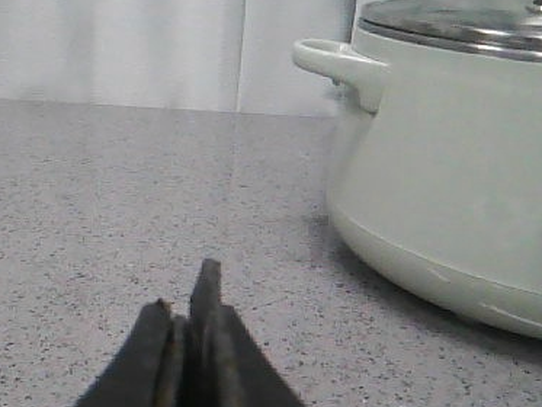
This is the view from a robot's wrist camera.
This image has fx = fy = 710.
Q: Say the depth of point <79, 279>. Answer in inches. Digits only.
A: 14
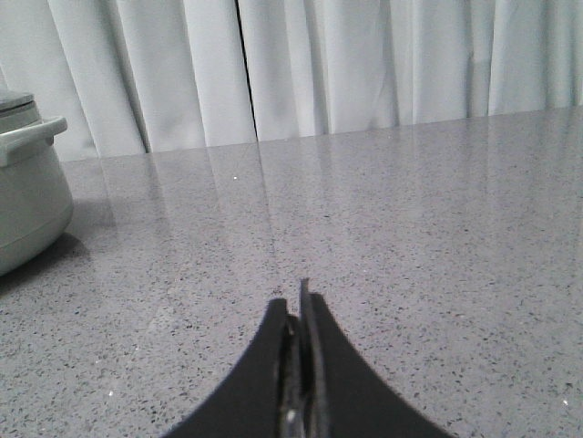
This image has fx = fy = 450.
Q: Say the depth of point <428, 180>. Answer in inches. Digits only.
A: 20
